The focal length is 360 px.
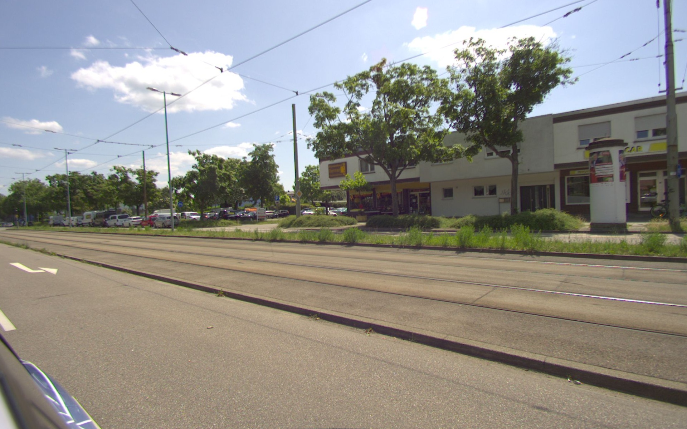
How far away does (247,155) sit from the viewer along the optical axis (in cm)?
4469

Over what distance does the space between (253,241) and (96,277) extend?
8.21 metres

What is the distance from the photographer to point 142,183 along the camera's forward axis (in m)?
59.1

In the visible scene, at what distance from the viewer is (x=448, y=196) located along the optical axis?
3133 centimetres

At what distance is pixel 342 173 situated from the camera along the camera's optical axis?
3619cm

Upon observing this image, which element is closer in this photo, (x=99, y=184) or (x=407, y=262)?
(x=407, y=262)

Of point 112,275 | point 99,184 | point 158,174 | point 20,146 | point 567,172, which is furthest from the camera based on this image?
point 99,184

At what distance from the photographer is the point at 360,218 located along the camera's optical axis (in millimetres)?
32176

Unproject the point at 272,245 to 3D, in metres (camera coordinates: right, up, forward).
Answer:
(-2.74, -1.32, 14.91)

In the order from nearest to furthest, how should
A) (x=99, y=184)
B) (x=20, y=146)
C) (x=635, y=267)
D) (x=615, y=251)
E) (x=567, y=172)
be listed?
1. (x=635, y=267)
2. (x=615, y=251)
3. (x=20, y=146)
4. (x=567, y=172)
5. (x=99, y=184)

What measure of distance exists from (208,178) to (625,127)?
3759cm

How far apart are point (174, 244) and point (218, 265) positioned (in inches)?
371

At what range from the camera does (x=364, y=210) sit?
36.0m

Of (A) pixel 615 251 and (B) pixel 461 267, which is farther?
(A) pixel 615 251

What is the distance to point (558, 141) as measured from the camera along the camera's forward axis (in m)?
23.9

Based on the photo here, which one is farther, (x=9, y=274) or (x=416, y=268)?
(x=9, y=274)

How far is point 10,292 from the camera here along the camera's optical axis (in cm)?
738

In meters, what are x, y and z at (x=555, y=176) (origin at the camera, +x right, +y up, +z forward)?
(15.66, 2.60, 25.73)

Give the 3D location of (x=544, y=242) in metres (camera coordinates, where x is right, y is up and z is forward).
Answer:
(5.64, -0.79, 9.76)

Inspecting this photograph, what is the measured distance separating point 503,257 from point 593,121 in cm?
1879

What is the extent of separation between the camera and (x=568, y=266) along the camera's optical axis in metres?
7.42

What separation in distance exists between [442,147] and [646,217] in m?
12.5

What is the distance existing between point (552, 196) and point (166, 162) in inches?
1116
